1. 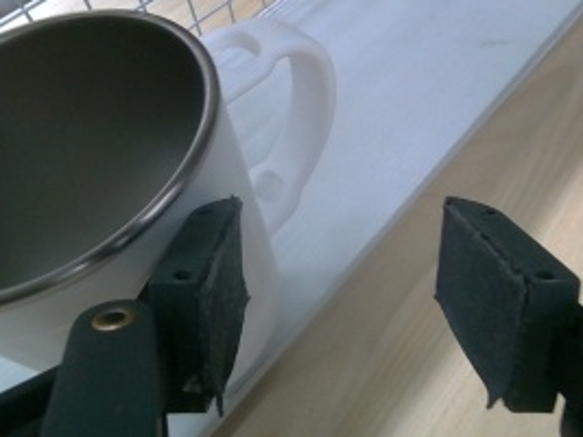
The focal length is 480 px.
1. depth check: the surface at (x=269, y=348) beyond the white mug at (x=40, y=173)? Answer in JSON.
{"result": true}
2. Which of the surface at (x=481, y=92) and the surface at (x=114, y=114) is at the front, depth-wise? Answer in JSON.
{"result": "surface at (x=114, y=114)"}
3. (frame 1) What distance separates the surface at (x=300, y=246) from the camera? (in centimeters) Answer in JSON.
{"result_cm": 20.1}
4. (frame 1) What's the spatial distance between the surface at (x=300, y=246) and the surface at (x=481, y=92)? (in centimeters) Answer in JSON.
{"result_cm": 11.8}
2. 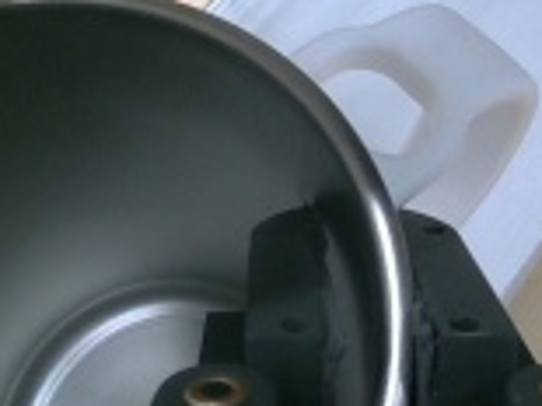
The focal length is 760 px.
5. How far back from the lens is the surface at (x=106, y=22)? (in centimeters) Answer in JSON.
{"result_cm": 12.6}
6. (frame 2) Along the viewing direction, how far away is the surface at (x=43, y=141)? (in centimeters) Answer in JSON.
{"result_cm": 15.5}
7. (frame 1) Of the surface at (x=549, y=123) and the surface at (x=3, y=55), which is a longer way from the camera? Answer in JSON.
{"result": "surface at (x=549, y=123)"}
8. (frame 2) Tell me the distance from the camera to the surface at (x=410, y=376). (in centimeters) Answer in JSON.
{"result_cm": 8.4}
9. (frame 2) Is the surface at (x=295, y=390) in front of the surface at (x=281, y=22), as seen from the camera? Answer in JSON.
{"result": true}
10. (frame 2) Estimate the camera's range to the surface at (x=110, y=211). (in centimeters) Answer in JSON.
{"result_cm": 16.8}
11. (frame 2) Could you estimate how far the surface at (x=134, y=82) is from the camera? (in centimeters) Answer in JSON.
{"result_cm": 14.0}
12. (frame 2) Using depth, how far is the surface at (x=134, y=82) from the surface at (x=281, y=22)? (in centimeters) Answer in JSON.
{"result_cm": 13.9}
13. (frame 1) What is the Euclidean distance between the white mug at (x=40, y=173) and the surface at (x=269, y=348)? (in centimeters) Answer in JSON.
{"result_cm": 10.0}
